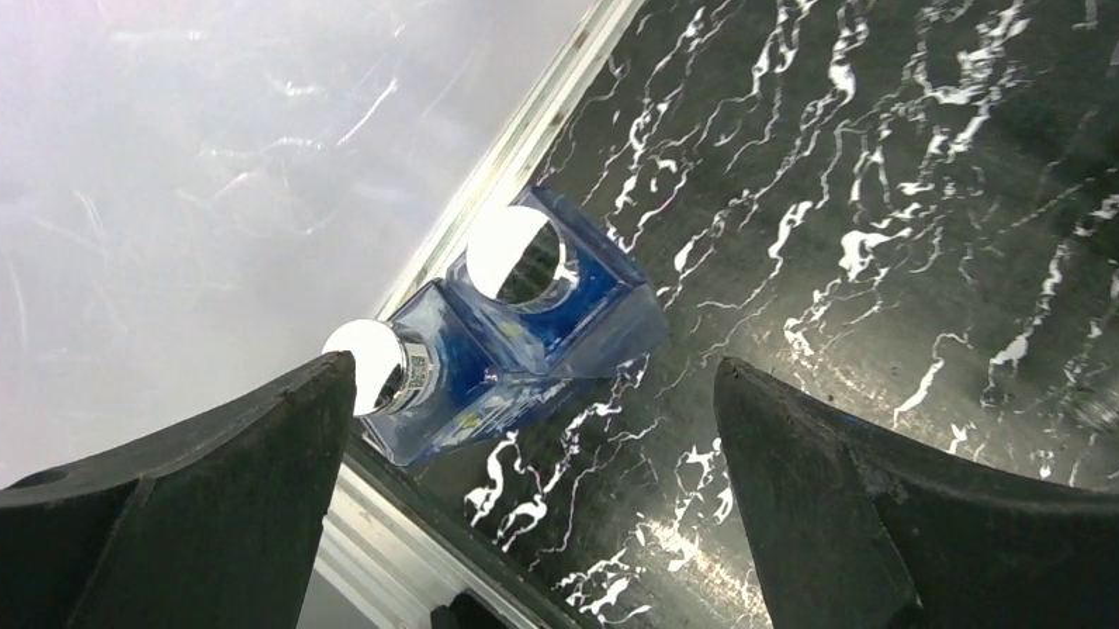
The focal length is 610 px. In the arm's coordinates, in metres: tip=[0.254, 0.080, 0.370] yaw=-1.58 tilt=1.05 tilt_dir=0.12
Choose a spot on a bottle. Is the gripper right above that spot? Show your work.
Bottle: at (446, 390)
Where the gripper would land: (630, 385)
Offset right in the image ≈ -0.050 m
Offset up in the image ≈ -0.004 m
Image right, in the arm's axes = (cos(yaw), sin(yaw)) = (cos(-1.58), sin(-1.58)) = (-0.009, -1.000)
Image up, in the arm's axes = (-sin(yaw), cos(yaw)) = (1.000, -0.009)
Move = offset right * image right + offset up * image up = -0.050 * (-0.009, -1.000) + (-0.004) * (1.000, -0.009) = (-0.004, 0.050) m
New position = tip + move = (0.254, 0.080) + (-0.004, 0.050) = (0.250, 0.130) m
Distance to move = sqrt((-0.004)^2 + 0.050^2) = 0.050 m
Lined up (within 0.02 m)? 0.050 >= 0.02, so no
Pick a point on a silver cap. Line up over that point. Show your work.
Silver cap: at (392, 360)
Where the gripper would land: (630, 385)
Offset right in the image ≈ -0.060 m
Offset up in the image ≈ 0.005 m
Image right, in the arm's axes = (cos(yaw), sin(yaw)) = (cos(-1.58), sin(-1.58)) = (-0.009, -1.000)
Image up, in the arm's axes = (-sin(yaw), cos(yaw)) = (1.000, -0.009)
Move = offset right * image right + offset up * image up = -0.060 * (-0.009, -1.000) + 0.005 * (1.000, -0.009) = (0.006, 0.060) m
New position = tip + move = (0.254, 0.080) + (0.006, 0.060) = (0.260, 0.140) m
Distance to move = sqrt(0.006^2 + 0.060^2) = 0.060 m
Lined up before the move (within 0.02 m)? 0.060 >= 0.02, so no
